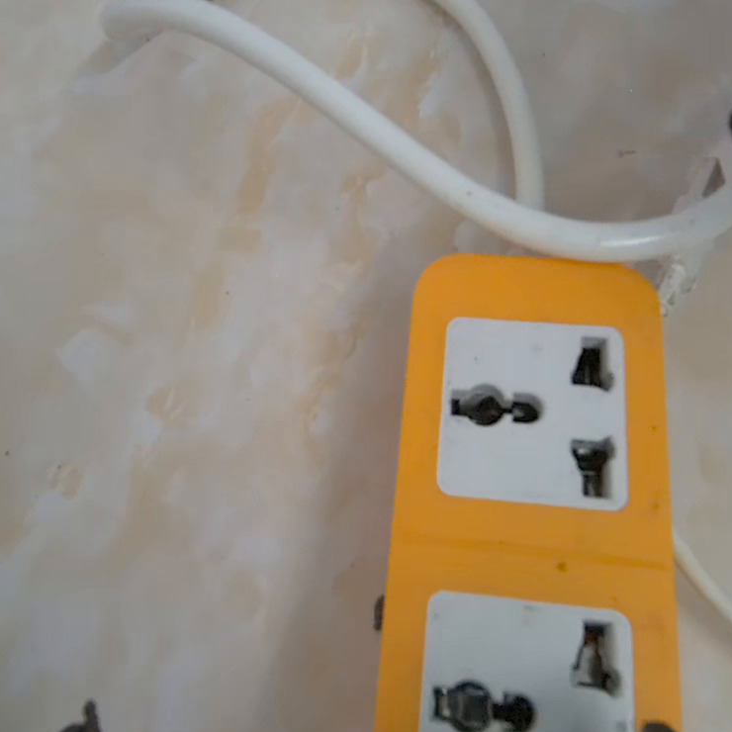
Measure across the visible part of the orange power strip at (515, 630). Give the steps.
Physical size ≈ 4.7 cm
Edges: (383, 624), (675, 639)
Apparent size = √((675 - 383)² + (639 - 624)²) = 292 px
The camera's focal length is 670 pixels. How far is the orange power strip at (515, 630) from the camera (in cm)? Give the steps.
Distance from the camera = focal length · physical size / apparent size = 670 · 4.7 / 292 = 10.8 cm
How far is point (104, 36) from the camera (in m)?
0.214
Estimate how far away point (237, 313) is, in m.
0.172
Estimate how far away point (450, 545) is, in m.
0.114
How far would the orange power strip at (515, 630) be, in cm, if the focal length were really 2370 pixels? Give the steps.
Distance from the camera = focal length · physical size / apparent size = 2370 · 4.7 / 292 = 38.1 cm
